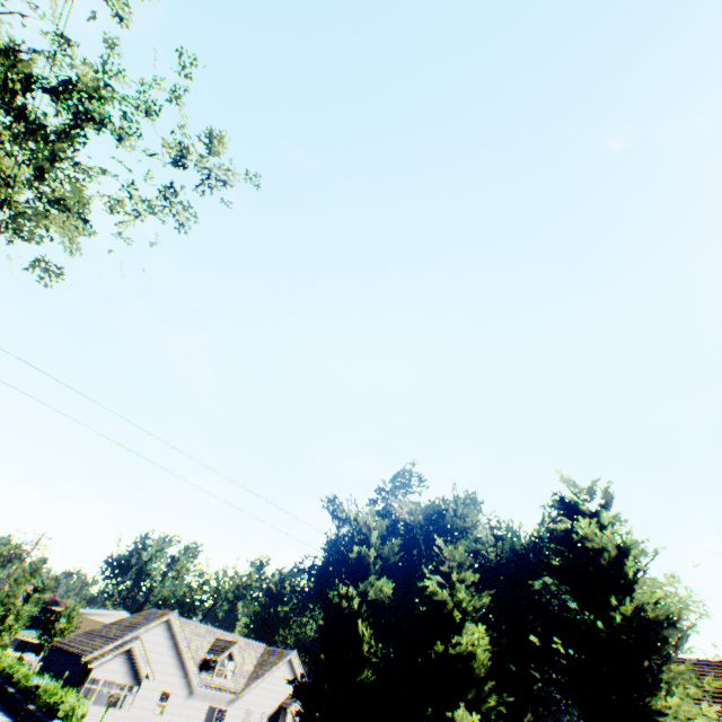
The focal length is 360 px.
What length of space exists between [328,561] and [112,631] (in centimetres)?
2893

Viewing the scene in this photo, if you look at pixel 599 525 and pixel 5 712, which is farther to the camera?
pixel 5 712

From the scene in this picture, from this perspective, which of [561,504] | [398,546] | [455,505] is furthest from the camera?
[455,505]

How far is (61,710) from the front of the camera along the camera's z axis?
2036 centimetres

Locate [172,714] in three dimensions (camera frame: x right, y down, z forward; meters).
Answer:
(-16.10, 30.14, 30.77)

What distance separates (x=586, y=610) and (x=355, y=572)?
777cm

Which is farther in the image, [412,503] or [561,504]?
[412,503]

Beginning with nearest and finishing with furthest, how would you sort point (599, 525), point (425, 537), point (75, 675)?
point (599, 525) → point (425, 537) → point (75, 675)

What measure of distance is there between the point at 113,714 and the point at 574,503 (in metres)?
37.8

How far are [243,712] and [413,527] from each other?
34629 mm

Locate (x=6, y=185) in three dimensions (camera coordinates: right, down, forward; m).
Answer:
(-10.12, -5.00, 10.30)

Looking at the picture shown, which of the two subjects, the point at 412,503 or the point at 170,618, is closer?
the point at 412,503

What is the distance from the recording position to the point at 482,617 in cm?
1558

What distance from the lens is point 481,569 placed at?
50.6ft

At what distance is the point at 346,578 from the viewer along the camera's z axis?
13.4 metres

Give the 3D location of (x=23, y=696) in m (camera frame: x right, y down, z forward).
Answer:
(-22.92, 22.76, 24.48)

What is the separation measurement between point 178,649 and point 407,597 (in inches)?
1126

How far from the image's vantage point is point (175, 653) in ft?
106

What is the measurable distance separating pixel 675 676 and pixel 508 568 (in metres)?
6.23

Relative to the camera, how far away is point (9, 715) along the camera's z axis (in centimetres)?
2273

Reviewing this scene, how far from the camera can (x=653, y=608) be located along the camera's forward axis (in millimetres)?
8125

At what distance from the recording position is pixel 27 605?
45844mm

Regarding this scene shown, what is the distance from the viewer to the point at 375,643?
11.7m
